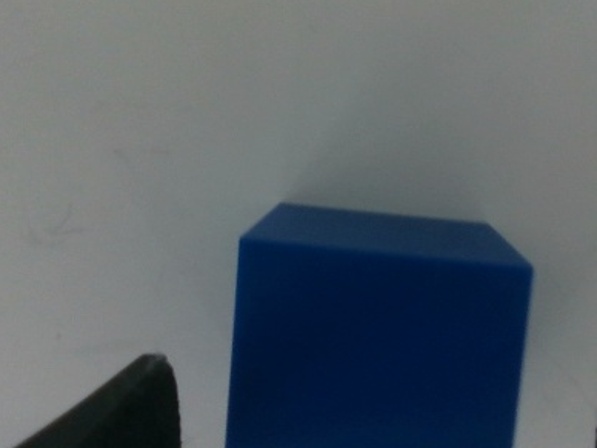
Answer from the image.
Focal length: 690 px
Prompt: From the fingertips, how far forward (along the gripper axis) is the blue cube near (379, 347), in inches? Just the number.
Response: 0.8

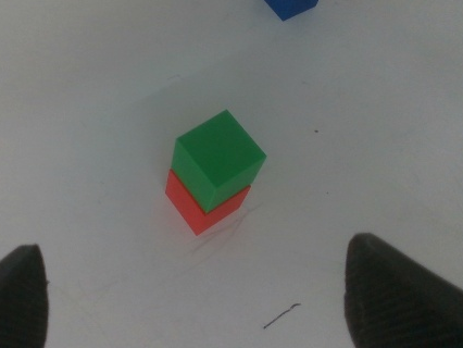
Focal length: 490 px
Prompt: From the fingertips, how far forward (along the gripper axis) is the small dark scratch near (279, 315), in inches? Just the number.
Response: 9.0

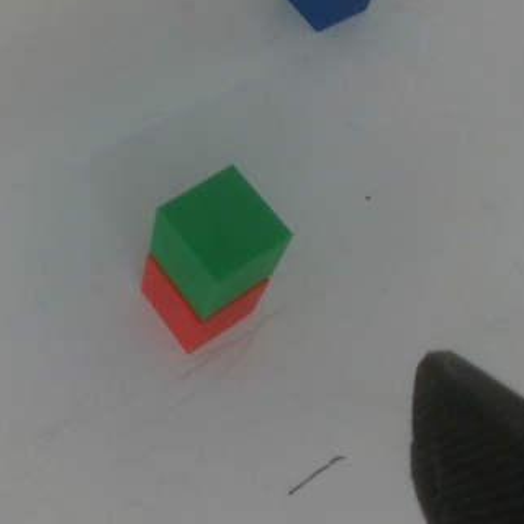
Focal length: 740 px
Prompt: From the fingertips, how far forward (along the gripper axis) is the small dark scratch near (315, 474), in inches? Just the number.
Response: 9.0

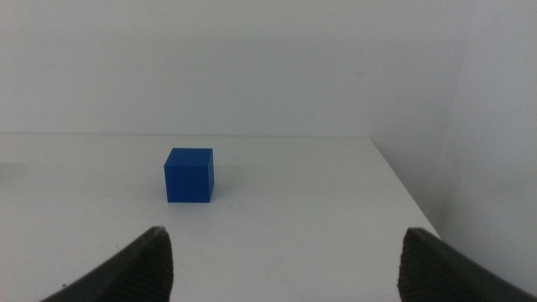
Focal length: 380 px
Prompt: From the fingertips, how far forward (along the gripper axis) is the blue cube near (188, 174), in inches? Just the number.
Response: 12.1

